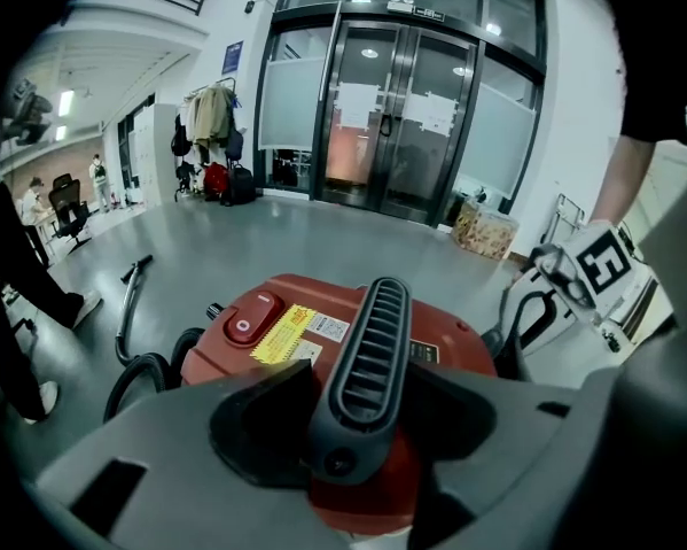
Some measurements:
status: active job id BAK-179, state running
Guess how far the yellow label near x=283, y=333 is from the lens.
Answer:
Approx. 0.4 ft.
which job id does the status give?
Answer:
it's BAK-179
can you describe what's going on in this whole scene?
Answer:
a red and grey machine with a dark ribbed handle fills the foreground, with a black hose lying beside it on a smooth grey floor. behind it are glass double doors, a rack of coats with bags underneath, and a patterned box by the wall. a few people are around, including some in the background on the left.
Say the depth of the red switch near x=249, y=324.
Answer:
Approx. 0.4 ft.
distance camera the spot at x=286, y=237
Answer:
Approx. 4.3 ft.
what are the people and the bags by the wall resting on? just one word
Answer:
floor
Compared with the black ribbed handle near x=367, y=335, is the spot at x=296, y=242 closer to the camera? Return a boolean.
Answer:
False
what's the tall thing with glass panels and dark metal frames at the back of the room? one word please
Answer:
doors
